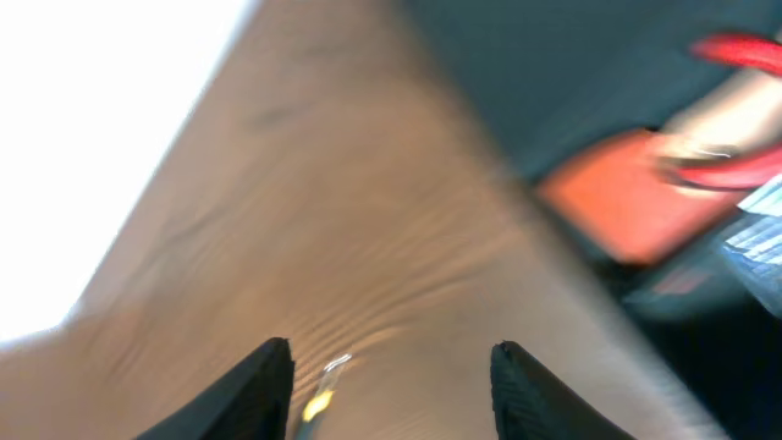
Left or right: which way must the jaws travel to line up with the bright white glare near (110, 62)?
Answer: Left.
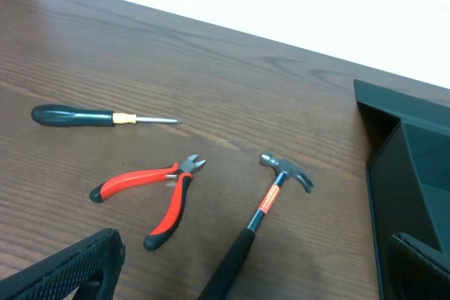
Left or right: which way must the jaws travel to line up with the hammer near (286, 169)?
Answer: Right.
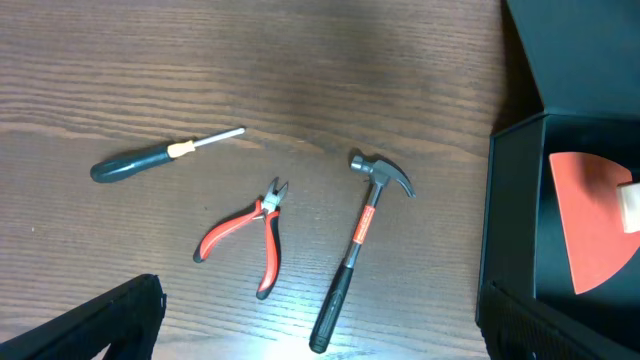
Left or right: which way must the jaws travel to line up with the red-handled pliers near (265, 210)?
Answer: Left.
